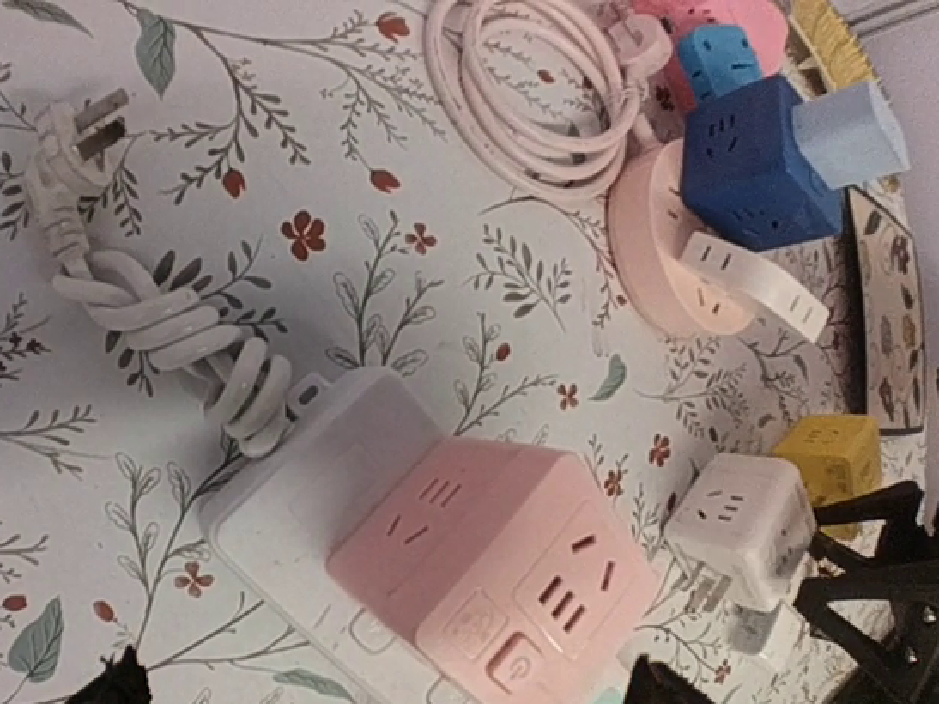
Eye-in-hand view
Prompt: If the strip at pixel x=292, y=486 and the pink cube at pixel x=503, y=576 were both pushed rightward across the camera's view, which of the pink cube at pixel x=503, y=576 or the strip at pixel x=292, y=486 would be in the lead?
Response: the pink cube

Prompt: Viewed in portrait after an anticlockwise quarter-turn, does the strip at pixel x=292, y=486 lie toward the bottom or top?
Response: bottom

